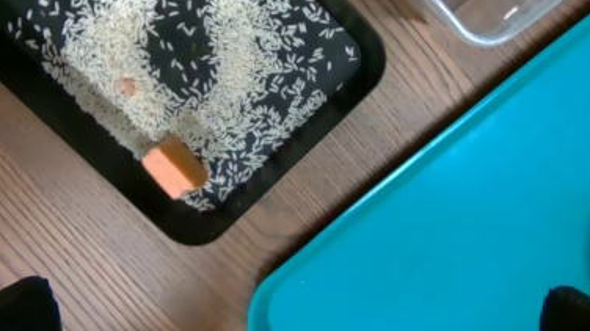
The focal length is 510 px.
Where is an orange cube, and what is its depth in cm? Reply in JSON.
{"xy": [174, 168], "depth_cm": 32.3}
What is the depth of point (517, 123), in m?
0.359
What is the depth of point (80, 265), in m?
0.375
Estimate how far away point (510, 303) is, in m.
0.383
